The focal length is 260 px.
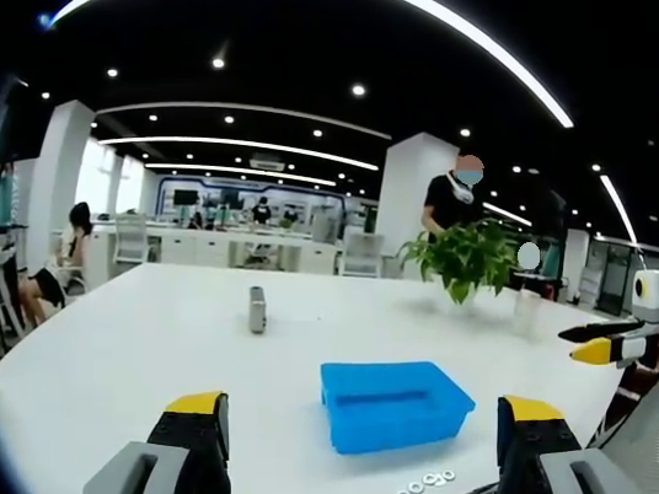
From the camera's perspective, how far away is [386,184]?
158.49 inches

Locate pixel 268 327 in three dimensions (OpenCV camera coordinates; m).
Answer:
(-0.134, 0.168, 0.528)

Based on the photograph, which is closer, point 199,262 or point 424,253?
point 424,253

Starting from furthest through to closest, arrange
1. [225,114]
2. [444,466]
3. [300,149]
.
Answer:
[300,149], [225,114], [444,466]

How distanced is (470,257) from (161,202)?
6412mm

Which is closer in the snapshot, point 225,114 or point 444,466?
point 444,466

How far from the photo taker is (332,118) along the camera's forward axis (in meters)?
3.666

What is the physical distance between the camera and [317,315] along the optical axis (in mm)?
650

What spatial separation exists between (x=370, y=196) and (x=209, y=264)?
3.585 meters

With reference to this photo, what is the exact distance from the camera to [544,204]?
4.377 feet

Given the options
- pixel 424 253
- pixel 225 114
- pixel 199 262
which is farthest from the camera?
pixel 225 114

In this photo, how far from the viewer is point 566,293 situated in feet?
11.626

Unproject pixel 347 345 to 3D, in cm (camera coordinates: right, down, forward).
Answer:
(3.2, 19.4, 48.4)

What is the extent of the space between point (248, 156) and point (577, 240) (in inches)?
281.87

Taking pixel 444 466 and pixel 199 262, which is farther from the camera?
pixel 199 262

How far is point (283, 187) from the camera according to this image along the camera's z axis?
5.270 metres

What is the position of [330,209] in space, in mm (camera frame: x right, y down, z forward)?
(5, -745, 5147)

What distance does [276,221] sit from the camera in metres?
5.248

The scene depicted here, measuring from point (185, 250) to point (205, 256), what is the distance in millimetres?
245

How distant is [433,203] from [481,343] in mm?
1342

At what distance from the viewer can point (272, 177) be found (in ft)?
17.239

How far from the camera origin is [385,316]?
0.696 m

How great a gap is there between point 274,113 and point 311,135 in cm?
106.7
